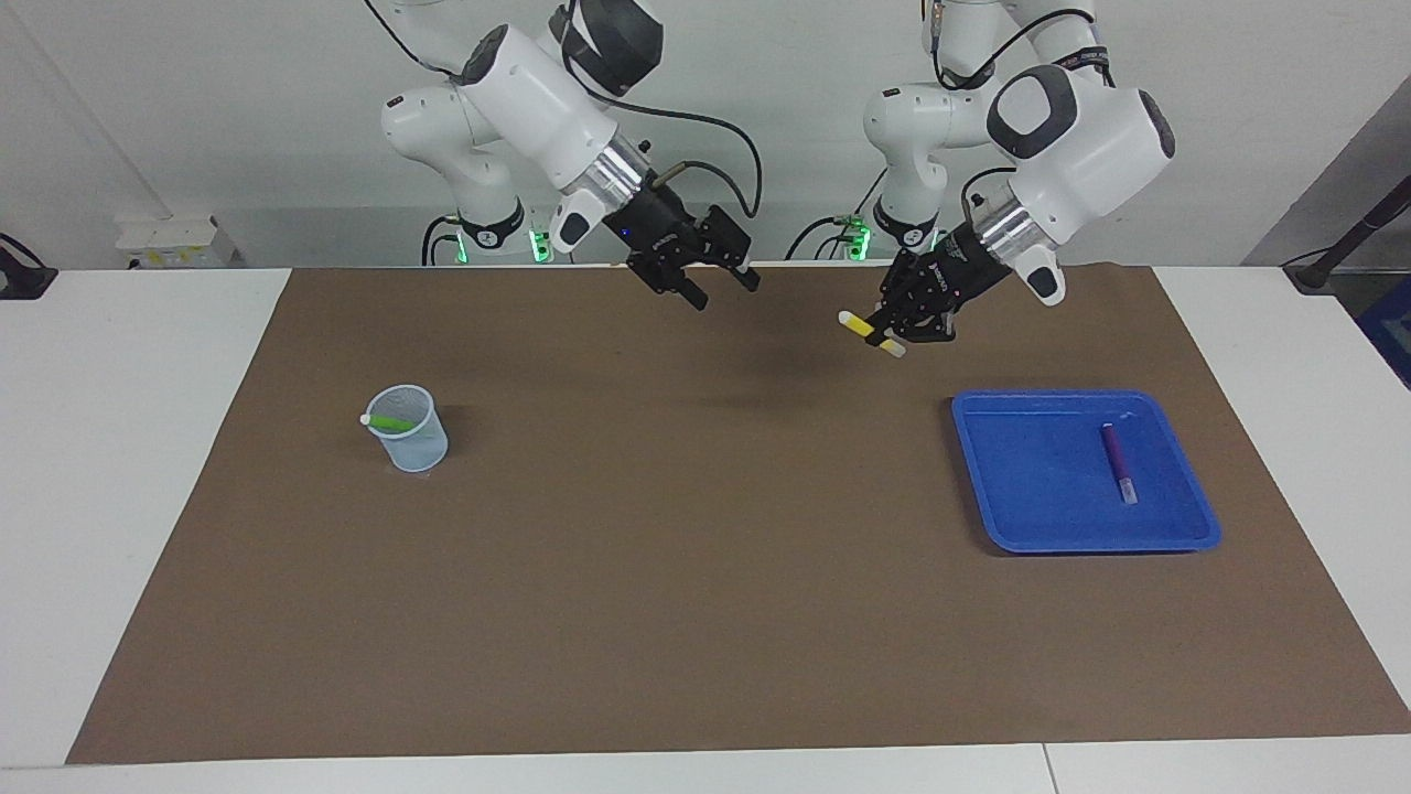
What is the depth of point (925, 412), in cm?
105.9
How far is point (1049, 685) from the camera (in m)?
0.828
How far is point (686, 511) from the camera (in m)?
0.961
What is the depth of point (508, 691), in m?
0.819
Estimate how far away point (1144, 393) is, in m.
1.064
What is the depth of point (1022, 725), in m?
0.799
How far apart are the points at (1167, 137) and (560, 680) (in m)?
0.854
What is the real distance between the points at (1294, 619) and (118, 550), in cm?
156.2
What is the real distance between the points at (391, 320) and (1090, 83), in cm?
104.6
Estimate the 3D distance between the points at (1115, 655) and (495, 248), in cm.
120.1
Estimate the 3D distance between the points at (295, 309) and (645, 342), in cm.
60.8
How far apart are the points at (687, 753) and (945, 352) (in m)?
0.734
